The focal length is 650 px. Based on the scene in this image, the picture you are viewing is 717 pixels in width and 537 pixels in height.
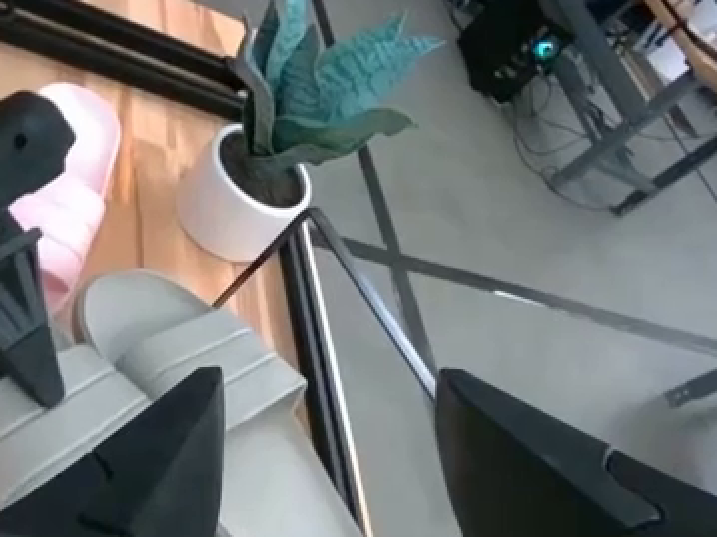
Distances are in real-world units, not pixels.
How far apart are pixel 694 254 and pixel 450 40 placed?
193.6 cm

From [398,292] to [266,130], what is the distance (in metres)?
1.713

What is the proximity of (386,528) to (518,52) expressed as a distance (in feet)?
8.641

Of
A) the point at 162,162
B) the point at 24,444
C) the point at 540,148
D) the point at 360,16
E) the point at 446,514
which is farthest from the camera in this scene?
the point at 540,148

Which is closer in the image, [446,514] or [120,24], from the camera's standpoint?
[120,24]

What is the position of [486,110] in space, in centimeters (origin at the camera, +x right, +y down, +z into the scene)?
(65.2, -81.9, 350.5)

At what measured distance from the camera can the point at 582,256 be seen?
125.08 inches

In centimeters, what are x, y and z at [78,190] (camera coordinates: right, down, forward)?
(-19.3, -5.4, 43.4)

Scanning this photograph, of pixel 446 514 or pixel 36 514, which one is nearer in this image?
pixel 36 514

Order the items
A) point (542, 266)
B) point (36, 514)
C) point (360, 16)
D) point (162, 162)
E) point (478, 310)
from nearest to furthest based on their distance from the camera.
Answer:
point (36, 514), point (162, 162), point (478, 310), point (542, 266), point (360, 16)

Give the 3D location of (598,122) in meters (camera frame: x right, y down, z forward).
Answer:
(1.212, -0.744, 3.504)

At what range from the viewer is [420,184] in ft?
8.749

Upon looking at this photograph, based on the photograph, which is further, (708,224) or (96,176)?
(708,224)

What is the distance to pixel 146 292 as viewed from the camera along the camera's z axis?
40.6 centimetres

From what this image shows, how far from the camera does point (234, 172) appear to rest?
1.745 feet

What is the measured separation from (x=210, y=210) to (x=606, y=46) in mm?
3222

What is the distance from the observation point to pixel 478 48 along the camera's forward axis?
142.68 inches

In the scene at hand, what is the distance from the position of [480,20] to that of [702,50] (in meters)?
1.096

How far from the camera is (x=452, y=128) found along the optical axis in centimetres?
313.7

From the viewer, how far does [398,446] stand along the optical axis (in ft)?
5.898

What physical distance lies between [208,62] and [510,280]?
7.014ft

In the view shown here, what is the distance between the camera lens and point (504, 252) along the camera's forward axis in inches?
108.98

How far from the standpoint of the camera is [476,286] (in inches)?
97.66
